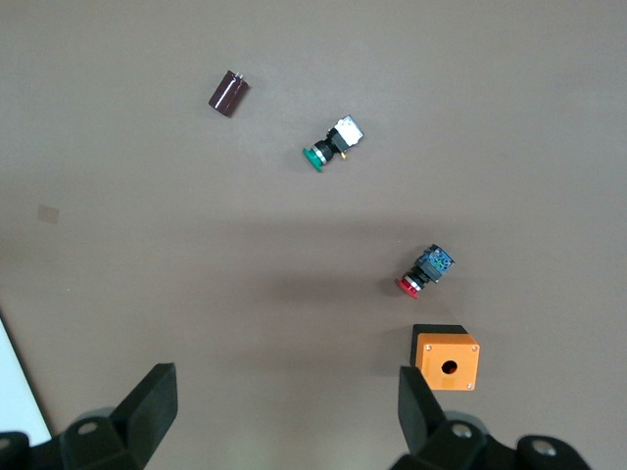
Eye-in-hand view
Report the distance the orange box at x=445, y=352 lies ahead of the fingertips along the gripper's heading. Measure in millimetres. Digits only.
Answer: 344
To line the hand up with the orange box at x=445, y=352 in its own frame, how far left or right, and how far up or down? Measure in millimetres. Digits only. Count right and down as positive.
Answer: 193, 143
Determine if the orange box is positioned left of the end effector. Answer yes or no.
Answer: No
